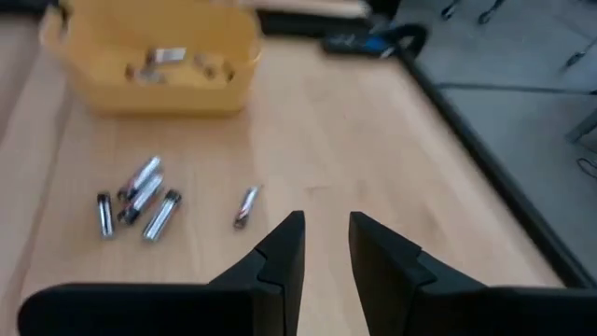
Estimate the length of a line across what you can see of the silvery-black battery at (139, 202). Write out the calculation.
Actual span ≈ 5.2 cm
Endpoints: (122, 222), (162, 177)
Span in pixels = sqrt((162 - 122)^2 + (222 - 177)^2) = 60 px
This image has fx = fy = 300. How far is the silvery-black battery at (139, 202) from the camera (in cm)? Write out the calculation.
Depth = focal length * actual span / span in pixels = 300 * 5.2 / 60 = 26.0 cm
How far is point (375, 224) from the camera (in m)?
0.09
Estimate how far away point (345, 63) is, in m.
0.51
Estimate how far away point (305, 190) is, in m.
0.32
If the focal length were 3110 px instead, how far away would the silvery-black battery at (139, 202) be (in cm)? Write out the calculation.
Depth = focal length * actual span / span in pixels = 3110 * 5.2 / 60 = 269.5 cm
